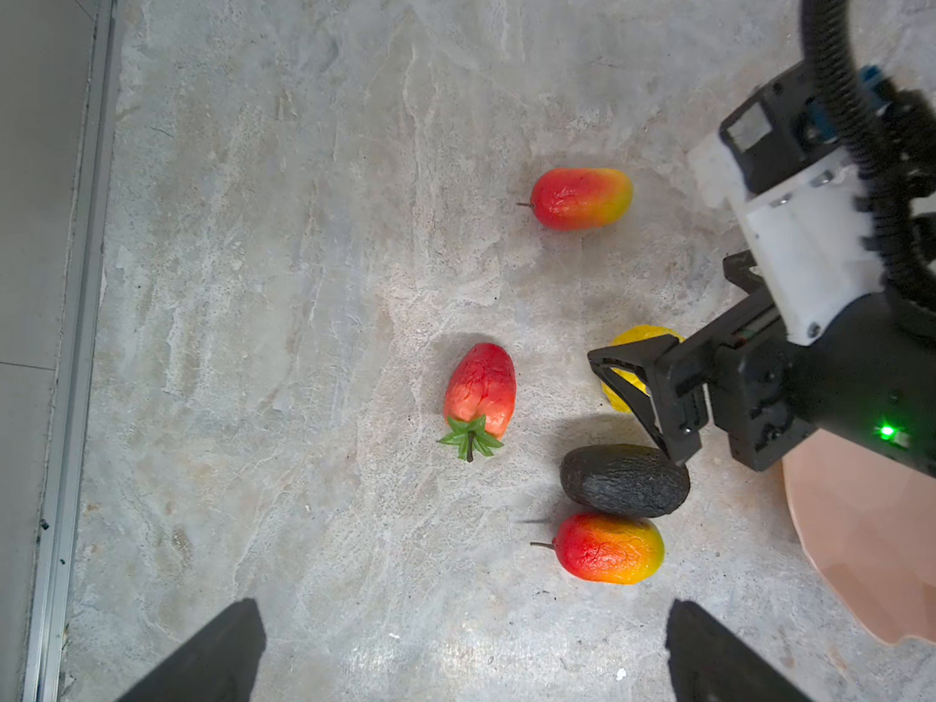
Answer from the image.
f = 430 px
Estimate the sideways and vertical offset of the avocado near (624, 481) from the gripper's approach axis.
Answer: Right 11.4 centimeters, down 11.9 centimeters.
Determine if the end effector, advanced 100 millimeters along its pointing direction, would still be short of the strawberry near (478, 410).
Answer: Yes.
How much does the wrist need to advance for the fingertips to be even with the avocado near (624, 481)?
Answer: Approx. 17.9 centimeters.
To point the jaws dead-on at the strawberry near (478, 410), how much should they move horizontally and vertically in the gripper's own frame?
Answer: Right 1.0 centimeters, down 7.4 centimeters.
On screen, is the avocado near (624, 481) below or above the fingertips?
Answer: Above.
